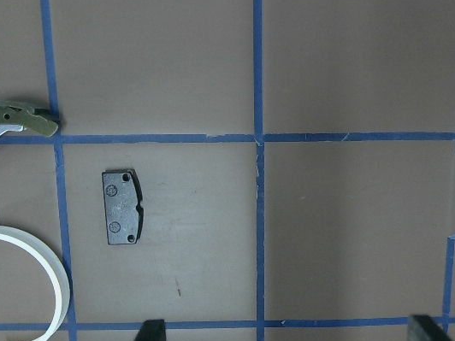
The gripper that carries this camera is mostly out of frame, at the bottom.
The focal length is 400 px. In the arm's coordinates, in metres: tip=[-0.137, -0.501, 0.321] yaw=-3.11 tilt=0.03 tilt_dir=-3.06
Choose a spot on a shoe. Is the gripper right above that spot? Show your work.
Shoe: at (14, 119)
Spot straight below the gripper: (257, 200)
Offset right in the image ~ -0.273 m
Offset up in the image ~ 0.104 m
Image right, in the arm's axes = (cos(yaw), sin(yaw)) = (cos(-3.11), sin(-3.11)) = (-1.000, -0.032)
Image up, in the arm's axes = (-sin(yaw), cos(yaw)) = (0.032, -1.000)
Move = offset right * image right + offset up * image up = -0.273 * (-1.000, -0.032) + 0.104 * (0.032, -1.000) = (0.276, -0.095) m
New position = tip + move = (-0.137, -0.501) + (0.276, -0.095) = (0.139, -0.596) m
Distance to move = sqrt(0.276**2 + (-0.095)**2) = 0.292 m
Lined up (within 0.02 m)? 0.292 >= 0.02, so no
